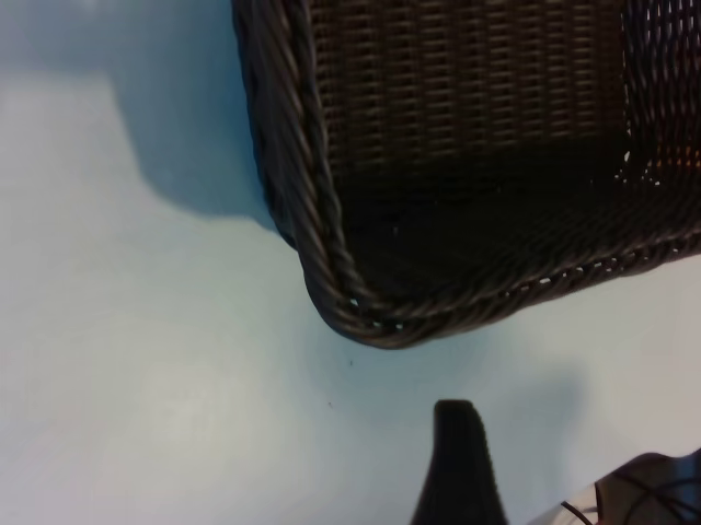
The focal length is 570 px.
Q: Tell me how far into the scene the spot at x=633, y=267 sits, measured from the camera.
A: Roughly 9.4 inches.
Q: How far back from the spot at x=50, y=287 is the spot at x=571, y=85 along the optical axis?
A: The gap is 3.7 inches.
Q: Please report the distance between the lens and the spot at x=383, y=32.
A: Its depth is about 10.3 inches.
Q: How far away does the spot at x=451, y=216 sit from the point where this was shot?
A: Depth: 11.1 inches.
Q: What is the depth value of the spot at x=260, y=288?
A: I'd say 10.3 inches.
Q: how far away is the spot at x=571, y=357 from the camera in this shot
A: The depth is 13.6 inches.
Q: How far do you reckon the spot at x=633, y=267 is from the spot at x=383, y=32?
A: I get 6.0 inches.
